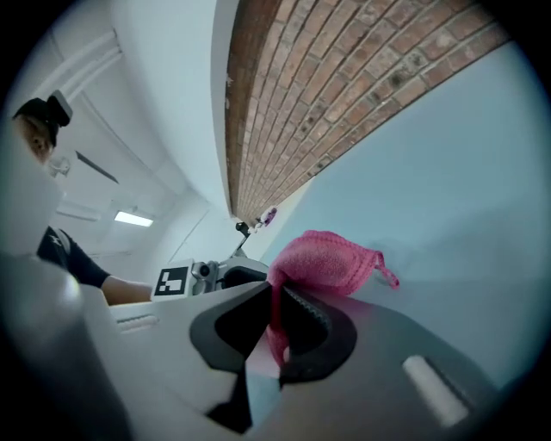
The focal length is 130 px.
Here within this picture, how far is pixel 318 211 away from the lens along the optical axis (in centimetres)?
37.8

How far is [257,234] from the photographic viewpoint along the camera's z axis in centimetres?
114.8

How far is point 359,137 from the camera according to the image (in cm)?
39.1

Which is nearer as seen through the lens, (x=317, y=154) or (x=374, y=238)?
(x=374, y=238)

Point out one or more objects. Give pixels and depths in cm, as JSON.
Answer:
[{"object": "pink cloth", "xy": [325, 262], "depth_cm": 9.7}]

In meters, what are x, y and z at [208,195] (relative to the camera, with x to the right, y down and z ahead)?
(-1.476, -0.519, 2.533)

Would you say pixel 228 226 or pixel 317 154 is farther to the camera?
pixel 228 226

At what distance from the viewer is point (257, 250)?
2.372ft

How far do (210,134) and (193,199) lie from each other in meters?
3.26

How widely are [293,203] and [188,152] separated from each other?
136.5 cm

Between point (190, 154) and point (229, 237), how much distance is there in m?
2.55

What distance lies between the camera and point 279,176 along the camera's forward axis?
0.91 metres

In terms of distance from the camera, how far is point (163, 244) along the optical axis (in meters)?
2.98

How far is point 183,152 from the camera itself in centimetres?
130.2

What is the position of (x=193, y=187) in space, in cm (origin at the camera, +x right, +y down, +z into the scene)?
(-221.2, -83.8, 297.3)

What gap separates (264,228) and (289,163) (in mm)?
524

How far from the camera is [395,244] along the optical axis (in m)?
0.12

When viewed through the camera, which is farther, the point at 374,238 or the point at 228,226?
the point at 228,226
